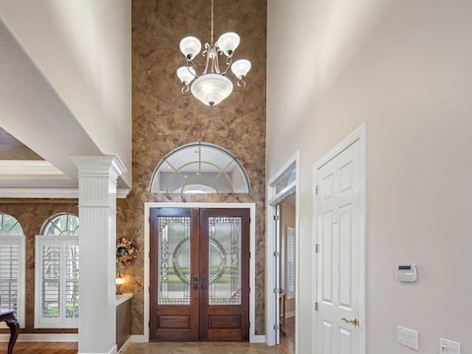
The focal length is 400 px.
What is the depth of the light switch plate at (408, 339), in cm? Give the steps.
Edges: (397, 326), (417, 350)
Actual span ≈ 18.7 cm
Apparent span = √((417 − 397)² + (350 − 326)²) = 31 px
Depth = focal length × actual span / apparent span = 400 × 18.7 / 31 = 241.3 cm
